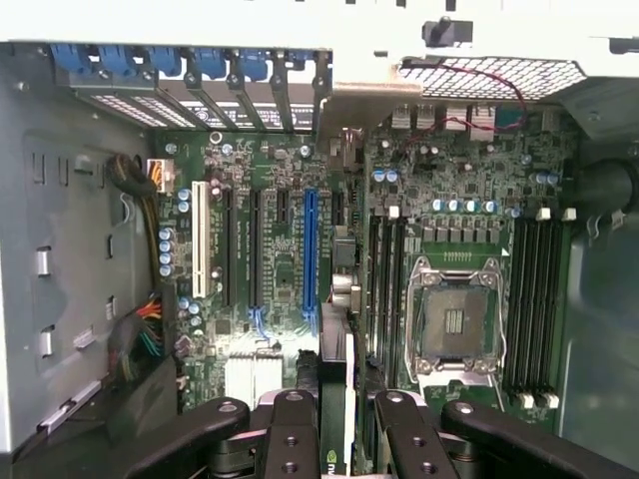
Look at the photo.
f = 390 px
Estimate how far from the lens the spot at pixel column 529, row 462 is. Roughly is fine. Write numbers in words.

eight centimetres

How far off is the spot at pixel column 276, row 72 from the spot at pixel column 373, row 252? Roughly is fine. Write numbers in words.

sixteen centimetres

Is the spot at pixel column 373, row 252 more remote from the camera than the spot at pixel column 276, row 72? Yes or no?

yes

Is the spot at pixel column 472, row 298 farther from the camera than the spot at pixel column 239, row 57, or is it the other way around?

the spot at pixel column 472, row 298

